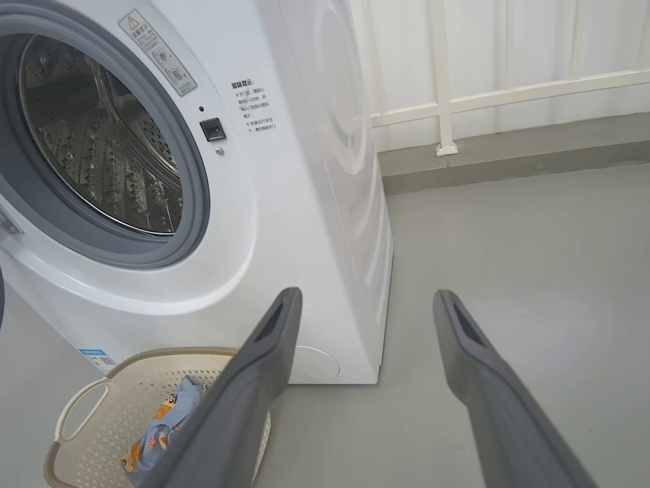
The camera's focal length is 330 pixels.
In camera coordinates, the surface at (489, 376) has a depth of 7.4 cm.
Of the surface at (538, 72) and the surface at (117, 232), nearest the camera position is the surface at (117, 232).
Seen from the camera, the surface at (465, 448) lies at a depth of 44.7 cm.
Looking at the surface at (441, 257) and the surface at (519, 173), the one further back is the surface at (519, 173).
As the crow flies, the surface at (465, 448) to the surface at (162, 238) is 52.1 cm.
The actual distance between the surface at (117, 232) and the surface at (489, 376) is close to 59.2 cm.
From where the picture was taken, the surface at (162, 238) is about 51.4 cm away.
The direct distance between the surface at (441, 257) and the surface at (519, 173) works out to 43.5 cm.
